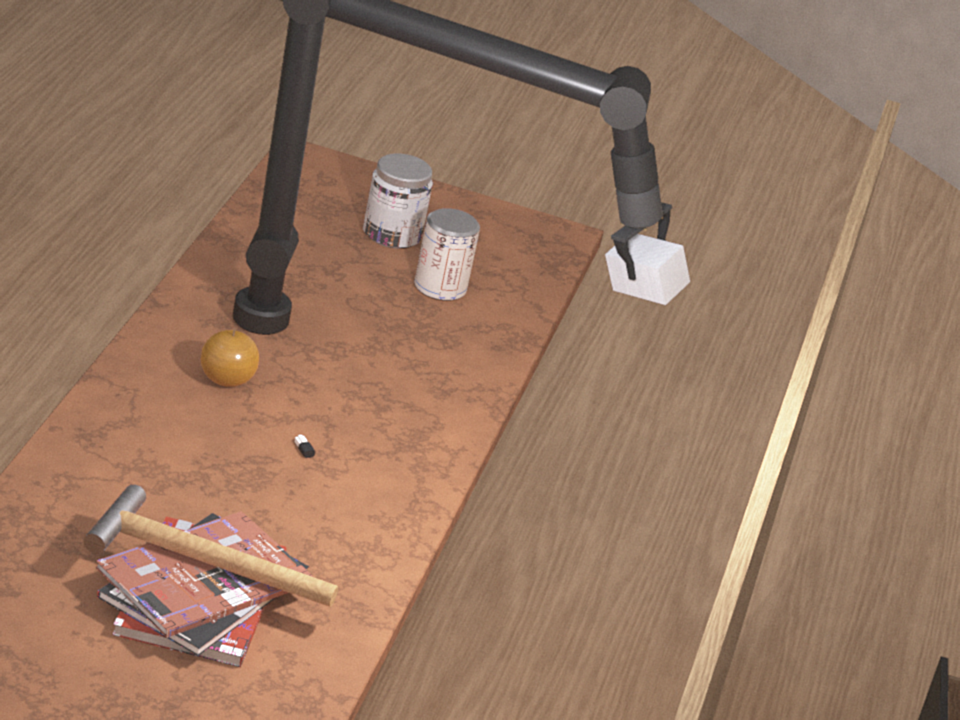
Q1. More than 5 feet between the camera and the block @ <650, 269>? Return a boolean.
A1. True

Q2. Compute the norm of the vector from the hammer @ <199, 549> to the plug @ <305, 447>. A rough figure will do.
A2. About 1 foot.

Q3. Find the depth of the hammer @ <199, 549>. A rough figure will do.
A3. About 9 feet.

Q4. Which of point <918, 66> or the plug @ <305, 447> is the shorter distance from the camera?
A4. The plug @ <305, 447>.

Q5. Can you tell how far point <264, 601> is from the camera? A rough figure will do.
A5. About 9 feet.

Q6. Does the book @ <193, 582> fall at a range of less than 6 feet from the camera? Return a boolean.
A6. False

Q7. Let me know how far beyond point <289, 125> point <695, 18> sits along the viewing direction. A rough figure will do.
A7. About 10 feet.

